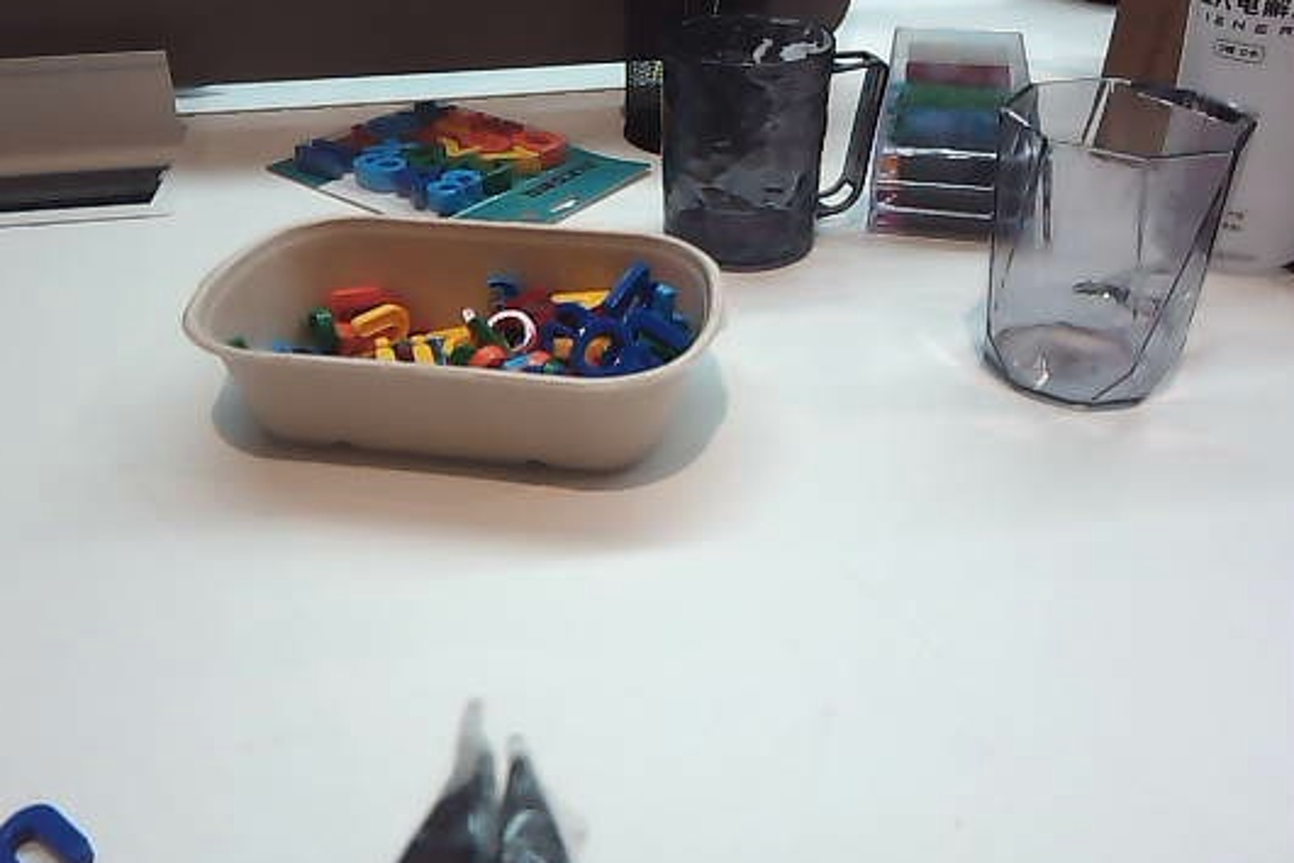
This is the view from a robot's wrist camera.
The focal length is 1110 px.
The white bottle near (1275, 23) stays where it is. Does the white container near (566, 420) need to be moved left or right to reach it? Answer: right
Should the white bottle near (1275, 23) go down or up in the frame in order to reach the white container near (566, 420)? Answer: down
